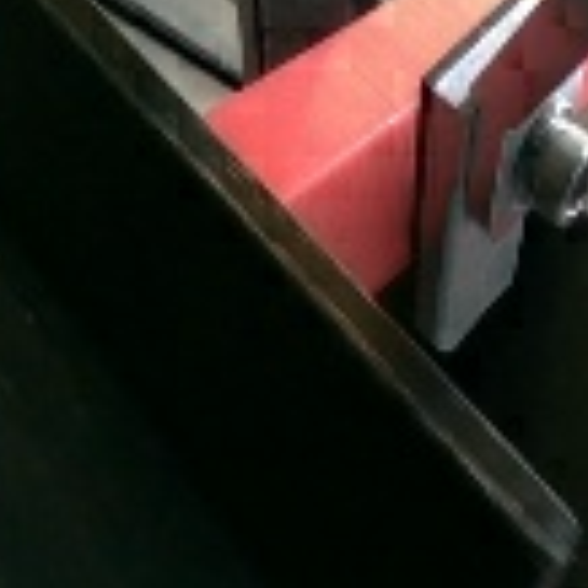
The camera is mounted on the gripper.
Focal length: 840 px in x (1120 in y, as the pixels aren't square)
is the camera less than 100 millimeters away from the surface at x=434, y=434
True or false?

True

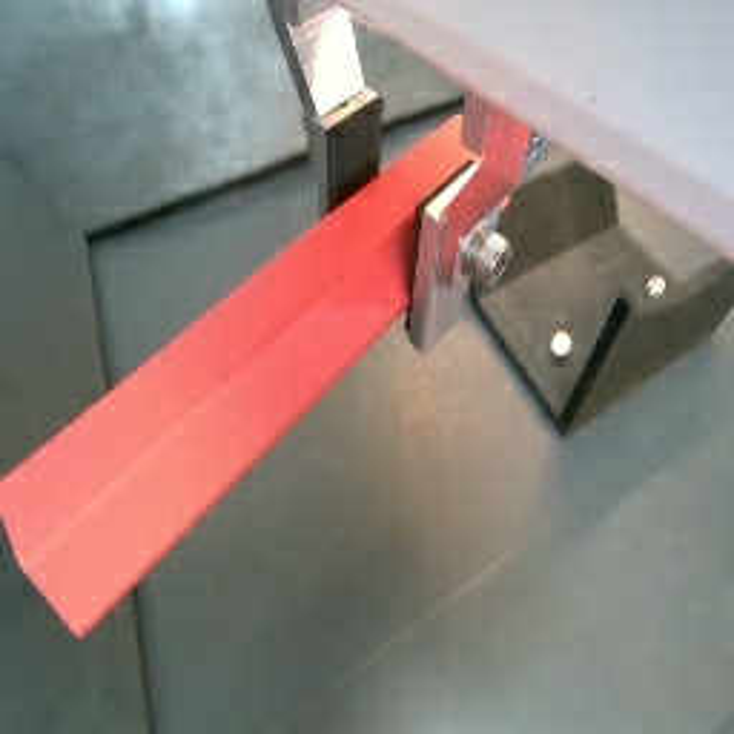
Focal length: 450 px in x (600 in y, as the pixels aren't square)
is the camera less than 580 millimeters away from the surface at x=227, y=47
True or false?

True

